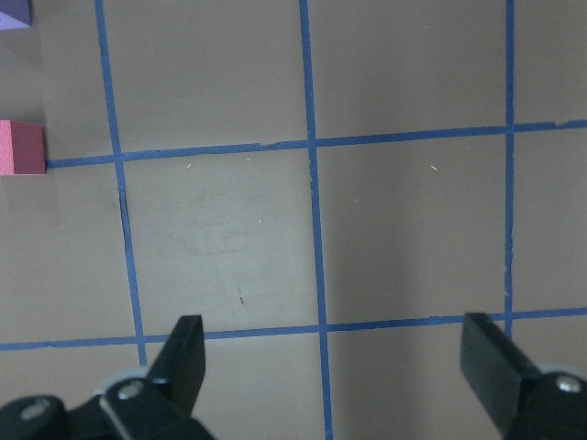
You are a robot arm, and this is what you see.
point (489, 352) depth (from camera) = 12.2 centimeters
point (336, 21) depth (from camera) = 50.5 centimeters
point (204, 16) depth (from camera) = 50.6 centimeters
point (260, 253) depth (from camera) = 54.7 centimeters
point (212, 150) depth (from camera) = 52.9 centimeters
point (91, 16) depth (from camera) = 50.7 centimeters
